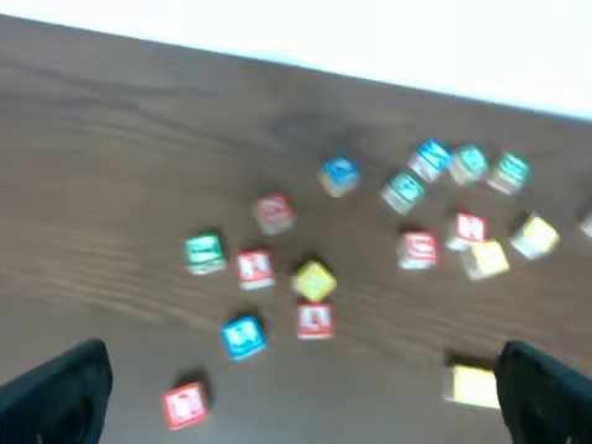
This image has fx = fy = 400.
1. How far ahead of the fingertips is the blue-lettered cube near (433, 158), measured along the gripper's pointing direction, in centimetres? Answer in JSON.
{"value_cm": 37.3}
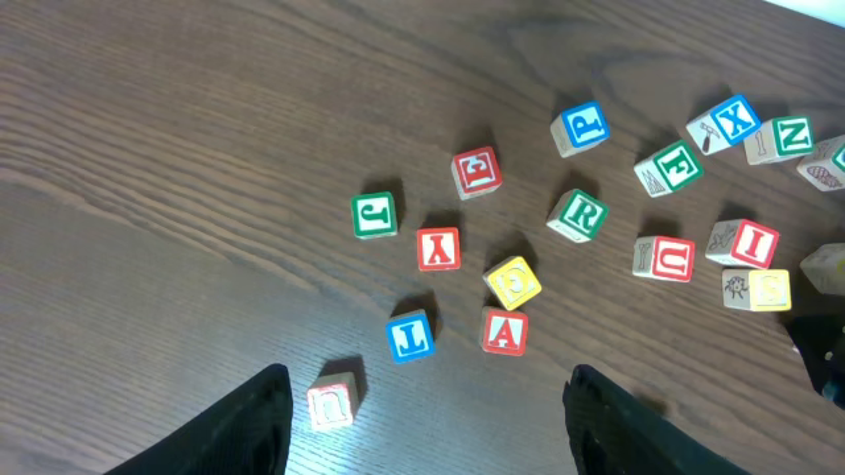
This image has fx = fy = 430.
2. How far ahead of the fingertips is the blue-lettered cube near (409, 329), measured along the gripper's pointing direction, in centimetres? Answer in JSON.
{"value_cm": 17.8}
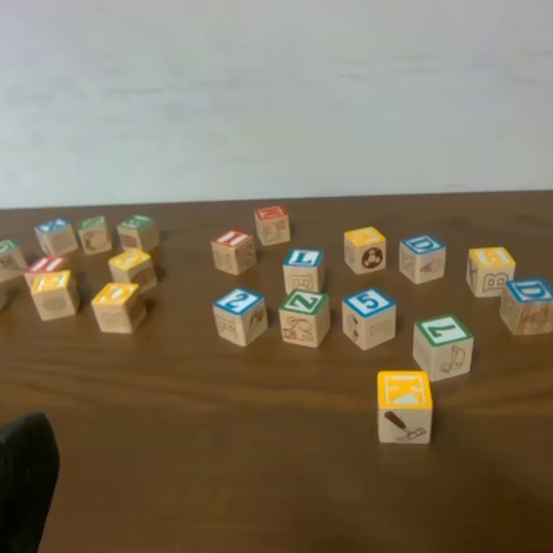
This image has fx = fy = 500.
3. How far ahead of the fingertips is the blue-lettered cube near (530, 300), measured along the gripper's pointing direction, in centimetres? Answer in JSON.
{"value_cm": 24.7}
